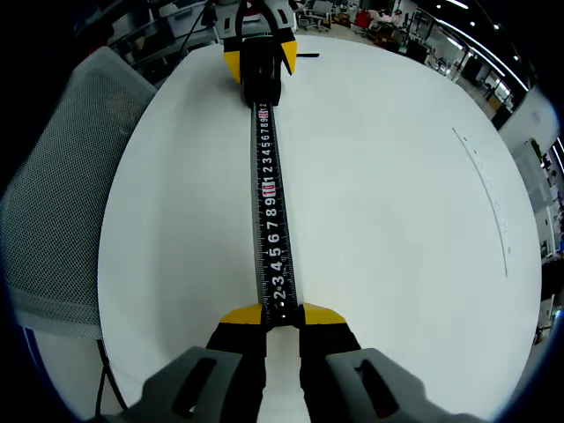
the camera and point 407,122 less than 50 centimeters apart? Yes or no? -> Yes.
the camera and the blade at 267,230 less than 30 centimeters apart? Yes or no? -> Yes.
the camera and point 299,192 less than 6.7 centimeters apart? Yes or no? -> No.
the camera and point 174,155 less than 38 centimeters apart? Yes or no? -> Yes.
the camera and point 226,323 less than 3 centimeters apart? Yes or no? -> No.
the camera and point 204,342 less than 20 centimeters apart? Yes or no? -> Yes.
